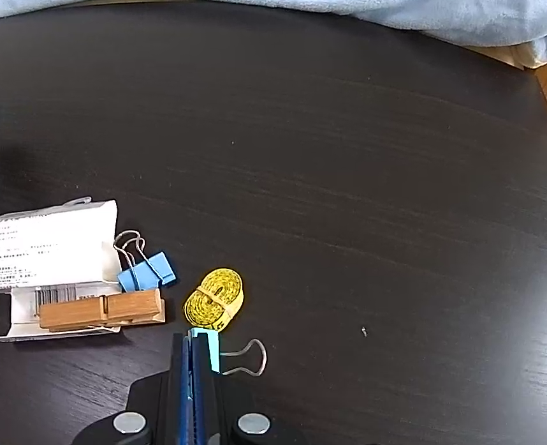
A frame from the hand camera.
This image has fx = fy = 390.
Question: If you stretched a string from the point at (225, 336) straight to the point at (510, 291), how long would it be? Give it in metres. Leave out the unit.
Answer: 0.158

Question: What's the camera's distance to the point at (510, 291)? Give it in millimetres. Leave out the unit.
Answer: 188

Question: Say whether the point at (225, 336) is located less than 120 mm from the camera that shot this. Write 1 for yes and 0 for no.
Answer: 0

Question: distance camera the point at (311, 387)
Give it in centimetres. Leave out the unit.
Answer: 16.4

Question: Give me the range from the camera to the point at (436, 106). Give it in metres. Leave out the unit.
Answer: 0.254

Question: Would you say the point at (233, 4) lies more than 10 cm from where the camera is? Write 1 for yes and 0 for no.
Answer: 1

